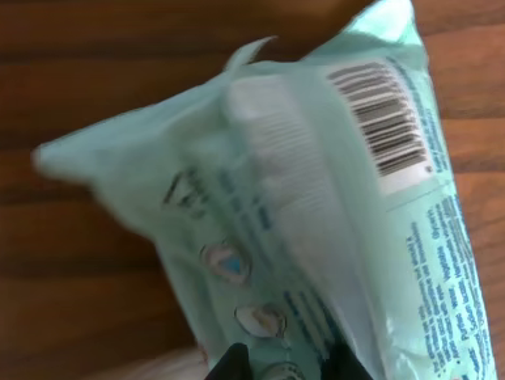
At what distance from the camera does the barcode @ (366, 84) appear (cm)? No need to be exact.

About 9 centimeters

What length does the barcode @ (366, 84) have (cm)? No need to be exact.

About 3 centimeters

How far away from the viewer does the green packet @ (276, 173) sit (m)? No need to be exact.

About 0.08 meters

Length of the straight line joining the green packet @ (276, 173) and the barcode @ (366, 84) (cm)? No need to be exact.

About 3 centimeters

